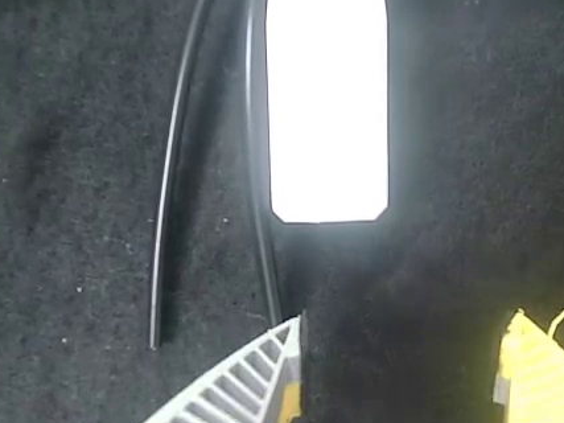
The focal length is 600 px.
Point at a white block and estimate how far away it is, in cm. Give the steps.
Position in the image: (326, 82)
Opposite edges: (267, 84), (386, 80)
Size in pixels = sqrt((386 - 267)^2 + (84 - 80)^2) = 119 px
Actual size ≈ 2.1 cm
Distance = focal length * actual size / size in pixels = 600 * 2.1 / 119 = 10.6 cm
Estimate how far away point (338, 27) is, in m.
0.105
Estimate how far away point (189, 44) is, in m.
0.123
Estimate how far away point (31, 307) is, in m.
0.140
